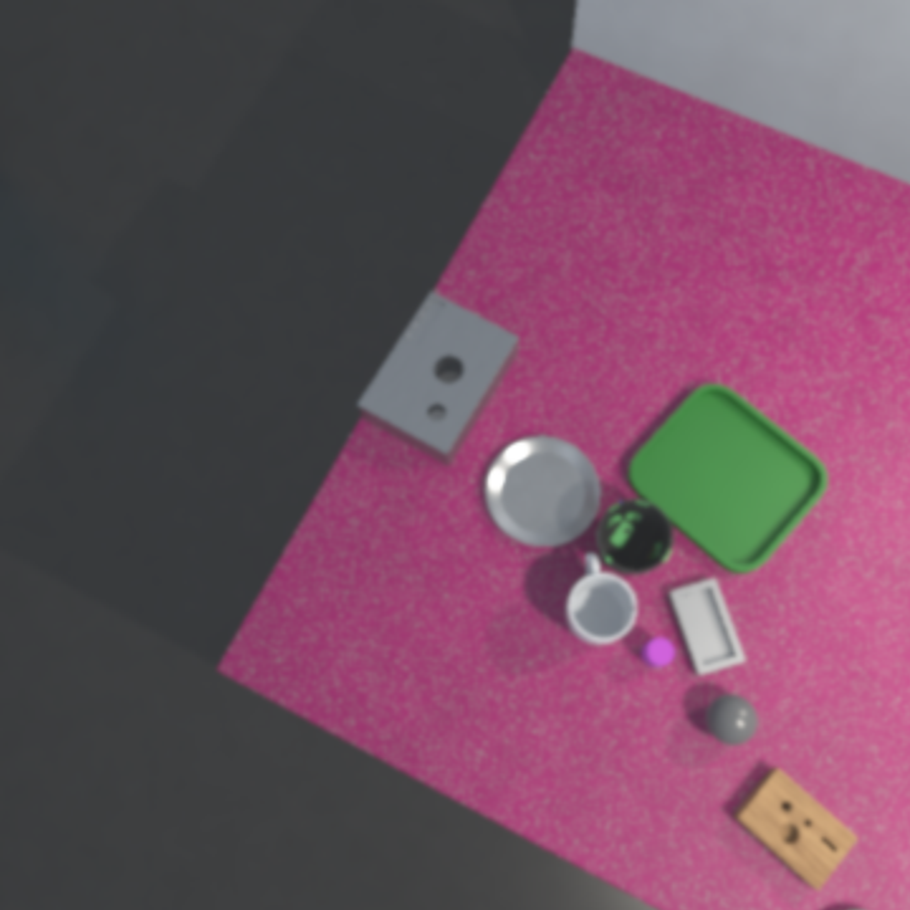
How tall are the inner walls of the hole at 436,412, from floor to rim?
Around 0.02 m.

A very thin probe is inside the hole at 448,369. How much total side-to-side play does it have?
Around 0.04 m.

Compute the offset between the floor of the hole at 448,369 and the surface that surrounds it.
Around 0.05 m.

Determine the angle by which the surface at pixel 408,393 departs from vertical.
Around 90°.

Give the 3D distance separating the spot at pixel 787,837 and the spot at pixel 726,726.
Around 0.14 m.

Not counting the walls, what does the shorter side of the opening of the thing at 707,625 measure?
Around 0.04 m.

